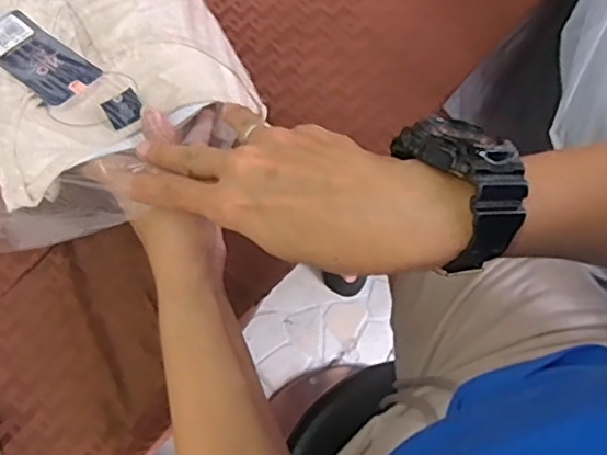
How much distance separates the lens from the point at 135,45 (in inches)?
17.69

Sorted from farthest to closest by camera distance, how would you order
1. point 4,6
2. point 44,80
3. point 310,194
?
point 4,6
point 44,80
point 310,194

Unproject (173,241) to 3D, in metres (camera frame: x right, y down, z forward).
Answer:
(-0.080, 0.009, 0.375)

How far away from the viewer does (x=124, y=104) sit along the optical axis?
416 mm

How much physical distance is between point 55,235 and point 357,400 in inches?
13.99

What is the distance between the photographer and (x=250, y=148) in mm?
311

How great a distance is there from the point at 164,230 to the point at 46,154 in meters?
0.100

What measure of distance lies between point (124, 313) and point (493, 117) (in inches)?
17.46

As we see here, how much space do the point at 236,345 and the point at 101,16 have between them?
278 millimetres

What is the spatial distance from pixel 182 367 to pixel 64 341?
0.138 metres

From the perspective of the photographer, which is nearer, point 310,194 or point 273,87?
point 310,194

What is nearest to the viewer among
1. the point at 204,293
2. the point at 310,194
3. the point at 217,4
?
the point at 310,194

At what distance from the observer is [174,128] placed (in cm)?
41.1

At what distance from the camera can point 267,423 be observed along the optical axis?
366 mm

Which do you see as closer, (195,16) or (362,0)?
(195,16)

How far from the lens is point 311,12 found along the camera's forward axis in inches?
21.61

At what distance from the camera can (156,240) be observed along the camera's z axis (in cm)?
37.5

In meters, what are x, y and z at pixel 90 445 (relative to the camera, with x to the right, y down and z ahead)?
(-0.151, 0.154, 0.430)

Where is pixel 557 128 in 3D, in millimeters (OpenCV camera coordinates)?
(192, -76, 500)

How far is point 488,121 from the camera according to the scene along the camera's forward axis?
2.272 feet

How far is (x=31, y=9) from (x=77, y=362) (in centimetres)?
28.1

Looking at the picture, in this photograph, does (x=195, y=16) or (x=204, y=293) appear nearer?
(x=204, y=293)

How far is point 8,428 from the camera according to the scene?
0.427m
